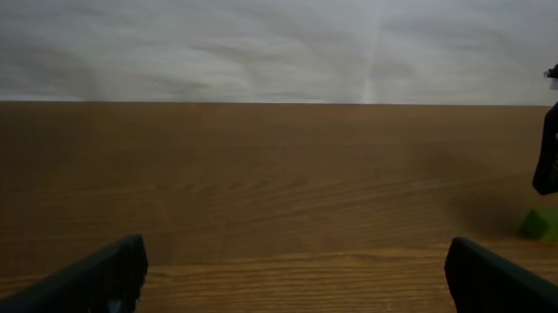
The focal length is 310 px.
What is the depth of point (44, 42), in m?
0.544
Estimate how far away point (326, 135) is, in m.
0.542
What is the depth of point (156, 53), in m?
0.575
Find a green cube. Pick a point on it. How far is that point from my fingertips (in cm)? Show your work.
Where the fingertips would meet: pixel (293, 255), depth: about 9.7 cm
Green cube: pixel (546, 223), depth: about 34.6 cm
Ahead = object depth - fingertip depth = 34.6 - 9.7 = 24.9 cm
Right of the fingertips: about 28.4 cm
Down from the fingertips: about 5.8 cm
Total distance = sqrt(ahead^2 + right^2 + down^2) = sqrt(24.9^2 + 28.4^2 + 5.8^2) = 38.2 cm
